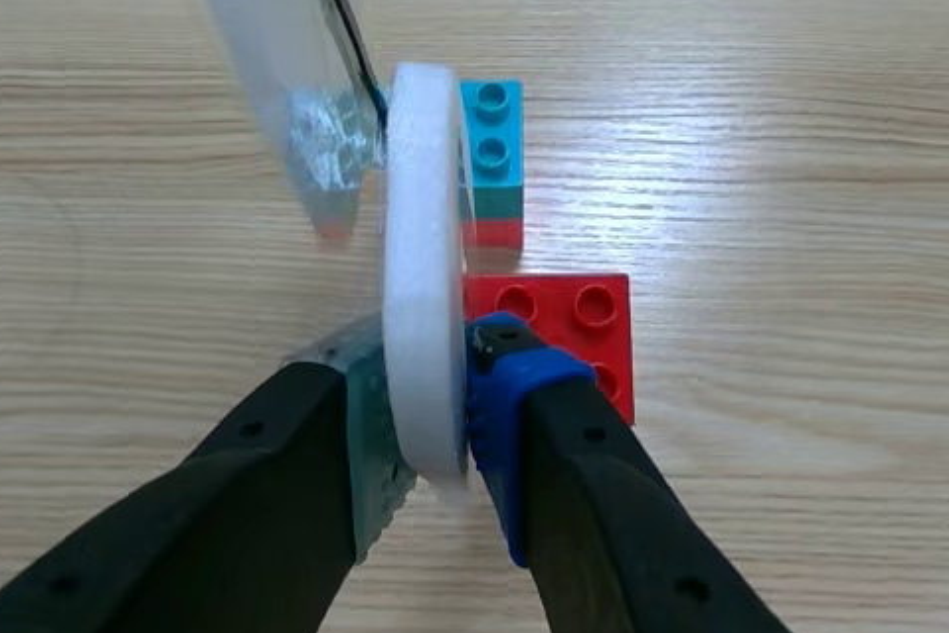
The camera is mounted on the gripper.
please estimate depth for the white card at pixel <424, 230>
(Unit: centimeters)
9.5
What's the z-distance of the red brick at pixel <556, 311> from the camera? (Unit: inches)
6.4
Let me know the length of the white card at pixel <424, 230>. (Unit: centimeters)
5.5
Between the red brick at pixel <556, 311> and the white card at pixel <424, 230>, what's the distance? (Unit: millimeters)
71
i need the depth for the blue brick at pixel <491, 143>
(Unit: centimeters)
20.3
